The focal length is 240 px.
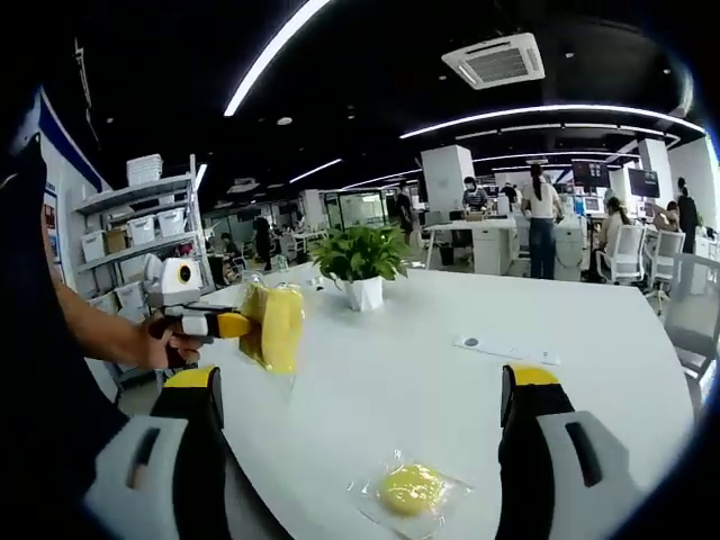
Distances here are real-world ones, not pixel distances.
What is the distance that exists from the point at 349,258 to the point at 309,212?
16.967 feet

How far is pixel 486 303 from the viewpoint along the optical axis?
2.592 feet

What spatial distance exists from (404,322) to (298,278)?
3.127 ft

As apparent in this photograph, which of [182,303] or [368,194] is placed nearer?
[182,303]

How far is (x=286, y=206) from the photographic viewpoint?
5.909m

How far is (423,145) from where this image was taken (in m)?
4.729

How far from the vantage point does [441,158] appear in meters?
4.633

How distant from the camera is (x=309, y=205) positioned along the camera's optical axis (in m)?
5.669

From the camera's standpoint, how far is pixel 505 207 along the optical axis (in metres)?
4.116

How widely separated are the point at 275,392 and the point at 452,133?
5119mm

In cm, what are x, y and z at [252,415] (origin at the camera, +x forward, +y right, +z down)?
(39.9, -23.4, 31.9)

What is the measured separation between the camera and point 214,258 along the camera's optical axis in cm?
258.2

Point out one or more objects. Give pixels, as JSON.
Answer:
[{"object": "slippery-wrapped round sample", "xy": [412, 491]}]

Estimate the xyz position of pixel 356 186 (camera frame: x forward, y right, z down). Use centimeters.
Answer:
(583.7, -13.3, -207.7)

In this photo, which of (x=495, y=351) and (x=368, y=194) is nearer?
(x=495, y=351)

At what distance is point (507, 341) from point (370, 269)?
1.697ft

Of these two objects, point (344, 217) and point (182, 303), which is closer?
point (182, 303)

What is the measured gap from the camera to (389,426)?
1.179 feet
